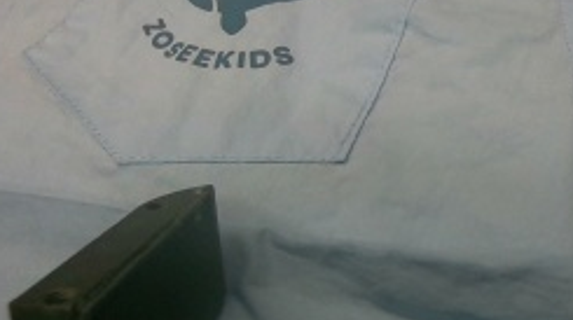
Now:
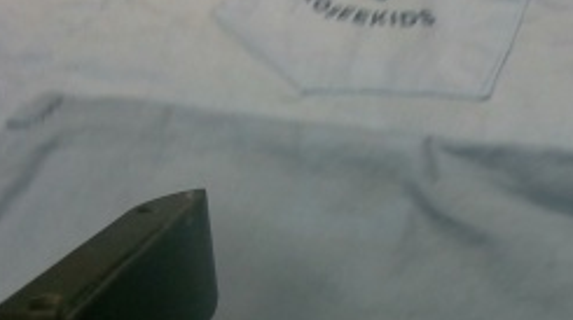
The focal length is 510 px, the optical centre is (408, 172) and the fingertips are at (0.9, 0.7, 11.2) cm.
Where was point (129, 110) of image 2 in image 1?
out of view
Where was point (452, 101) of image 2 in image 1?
[301, 167]
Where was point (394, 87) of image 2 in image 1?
[231, 152]
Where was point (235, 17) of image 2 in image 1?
[53, 59]
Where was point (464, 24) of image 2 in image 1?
[326, 64]
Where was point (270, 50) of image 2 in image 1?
[90, 103]
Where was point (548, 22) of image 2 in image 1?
[425, 59]
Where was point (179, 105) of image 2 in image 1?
out of view
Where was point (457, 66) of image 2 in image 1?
[312, 121]
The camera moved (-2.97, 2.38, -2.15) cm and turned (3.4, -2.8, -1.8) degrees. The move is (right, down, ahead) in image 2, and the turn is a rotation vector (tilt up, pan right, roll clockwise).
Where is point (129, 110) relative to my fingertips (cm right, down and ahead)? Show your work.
In image 1: out of view, so can't triangulate
Depth ≈ 13.4 cm
Right of the camera = (x − centre x) × depth / focal length = (129 − 408) × 13.4 / 510 = -7.3 cm
Down from the camera = (y − centre y) × depth / focal length = (110 − 172) × 13.4 / 510 = -1.6 cm
From the fingertips = (right, down, depth) − fingertips = (-7.3, -1.6, 13.4) − (0.9, 0.7, 11.2) = (-8.2, -2.3, 2.2) cm
Between the fingers? no
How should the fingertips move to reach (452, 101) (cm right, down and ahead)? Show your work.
In image 1: (301, 167)
Lens distortion: small
Without the rotation = (301, 167) rotated by (-3.4, 2.8, 1.8) degrees = (326, 194)
Disparity in x = 326 − 452 = -126 px
Pixels from centre = 326 − 408 = -82 px
Depth = (focal length × move right − pixels from centre × move ahead) / disparity = (510 × (-2.97) − (-82) × (-2.15)) / (-126) = (-1514.7 − 176.3) / (-126) = -1691 / (-126) = 13.4 cm
Right of the camera = (x − centre x) × depth / focal length = (452 − 408) × 13.4 / 510 = 1.2 cm
Down from the camera = (y − centre y) × depth / focal length = (101 − 172) × 13.4 / 510 = -1.9 cm
From the fingertips = (right, down, depth) − fingertips = (1.2, -1.9, 13.4) − (0.9, 0.7, 11.2) = (0.3, -2.6, 2.2) cm
Between the fingers? no
